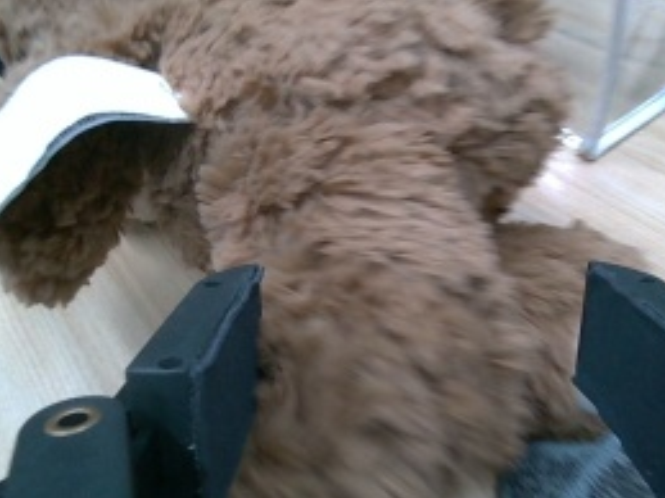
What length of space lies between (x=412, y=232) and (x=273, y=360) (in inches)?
1.90

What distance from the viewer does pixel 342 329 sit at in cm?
13.4

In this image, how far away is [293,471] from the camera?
4.92 inches

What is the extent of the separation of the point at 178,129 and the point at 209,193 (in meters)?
0.031

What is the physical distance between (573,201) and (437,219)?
154mm

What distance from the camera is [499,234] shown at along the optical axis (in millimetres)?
220

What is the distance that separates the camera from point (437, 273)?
141mm

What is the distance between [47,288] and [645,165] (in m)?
0.284

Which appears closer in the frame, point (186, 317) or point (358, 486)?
point (186, 317)

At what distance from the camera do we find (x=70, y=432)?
62 mm

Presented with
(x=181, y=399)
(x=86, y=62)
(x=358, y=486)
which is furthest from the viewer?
(x=86, y=62)

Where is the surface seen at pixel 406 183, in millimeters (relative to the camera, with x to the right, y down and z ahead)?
(21, -18, 152)

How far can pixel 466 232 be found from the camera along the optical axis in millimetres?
151

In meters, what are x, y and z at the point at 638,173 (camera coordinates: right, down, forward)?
(0.161, -0.040, 0.283)

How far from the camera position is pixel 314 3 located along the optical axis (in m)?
0.179

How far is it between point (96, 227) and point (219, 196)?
0.058m

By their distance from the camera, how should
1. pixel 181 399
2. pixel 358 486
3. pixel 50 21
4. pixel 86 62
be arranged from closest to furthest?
pixel 181 399 < pixel 358 486 < pixel 86 62 < pixel 50 21

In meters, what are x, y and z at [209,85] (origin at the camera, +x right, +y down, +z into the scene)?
(-0.037, -0.049, 0.174)

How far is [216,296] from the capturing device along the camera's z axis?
0.291 ft

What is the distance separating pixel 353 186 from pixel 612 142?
0.212 metres

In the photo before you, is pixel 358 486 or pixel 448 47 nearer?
pixel 358 486

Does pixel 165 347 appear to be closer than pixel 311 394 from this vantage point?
Yes

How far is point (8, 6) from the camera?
0.775 ft
